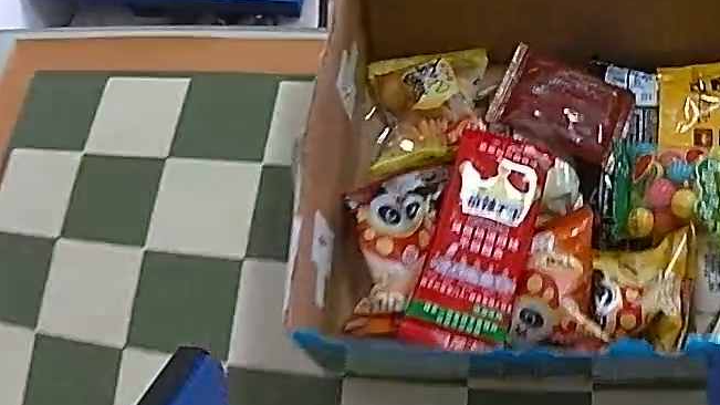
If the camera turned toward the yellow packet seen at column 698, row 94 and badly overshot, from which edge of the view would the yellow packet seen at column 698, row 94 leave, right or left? left
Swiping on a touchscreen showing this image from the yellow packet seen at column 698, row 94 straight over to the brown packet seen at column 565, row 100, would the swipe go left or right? left
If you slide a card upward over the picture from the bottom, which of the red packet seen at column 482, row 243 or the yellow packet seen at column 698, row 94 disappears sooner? the red packet
